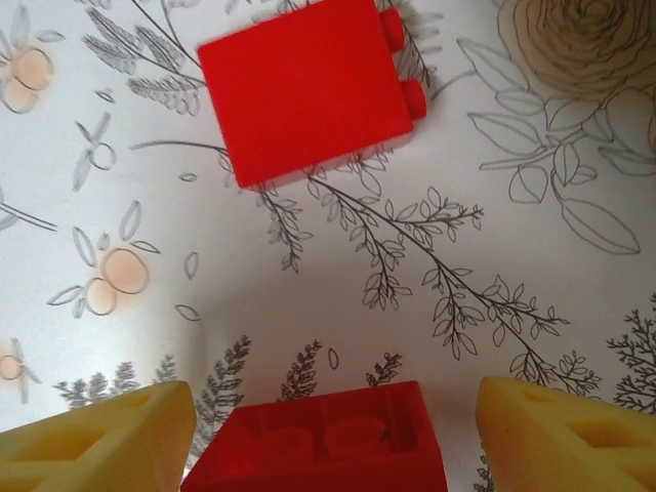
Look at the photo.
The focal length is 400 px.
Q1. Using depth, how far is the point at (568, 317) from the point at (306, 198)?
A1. 6.9 cm

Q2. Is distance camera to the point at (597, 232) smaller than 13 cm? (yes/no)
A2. Yes

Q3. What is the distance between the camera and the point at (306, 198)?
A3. 9.8 cm

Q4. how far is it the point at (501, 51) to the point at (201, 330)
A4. 9.9 cm

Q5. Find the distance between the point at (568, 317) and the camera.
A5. 9.4 cm

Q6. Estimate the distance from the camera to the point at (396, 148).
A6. 9.5 cm

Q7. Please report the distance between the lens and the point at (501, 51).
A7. 9.2 cm

